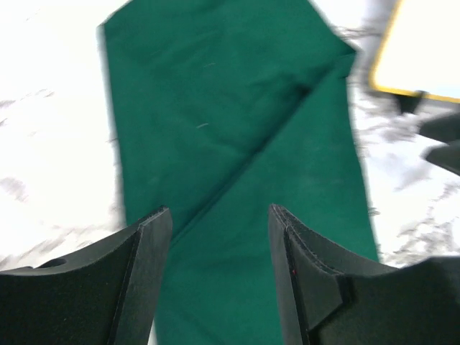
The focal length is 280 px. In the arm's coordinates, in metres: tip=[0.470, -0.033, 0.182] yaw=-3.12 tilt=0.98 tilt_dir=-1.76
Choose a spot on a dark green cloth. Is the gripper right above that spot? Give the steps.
Dark green cloth: at (231, 107)
Spot straight below the gripper: (183, 205)
Gap right in the image ≈ 0.055 m
Gap up in the image ≈ 0.110 m
Image right, in the arm's axes = (cos(yaw), sin(yaw)) = (cos(-3.12), sin(-3.12)) = (-1.000, -0.022)
Image up, in the arm's axes = (-sin(yaw), cos(yaw)) = (0.022, -1.000)
Move = gap right × image right + gap up × image up = 0.055 × (-1.000, -0.022) + 0.110 × (0.022, -1.000) = (-0.053, -0.111) m
Target = tip + move = (0.470, -0.033) + (-0.053, -0.111) = (0.417, -0.144) m
Length of the move = √((-0.053)² + (-0.111)²) = 0.123 m
Lined up (within 0.02 m)? 0.123 ≥ 0.02, so no
